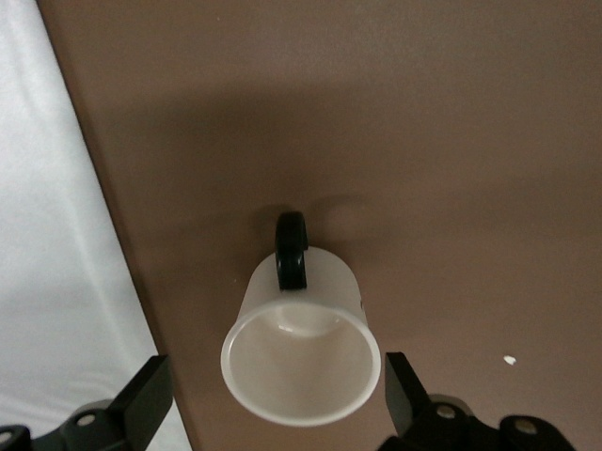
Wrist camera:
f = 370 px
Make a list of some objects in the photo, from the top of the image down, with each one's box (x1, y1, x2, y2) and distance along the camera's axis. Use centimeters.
white cloth: [0, 0, 190, 450]; 31.8 cm
white mug: [221, 212, 381, 427]; 29.1 cm

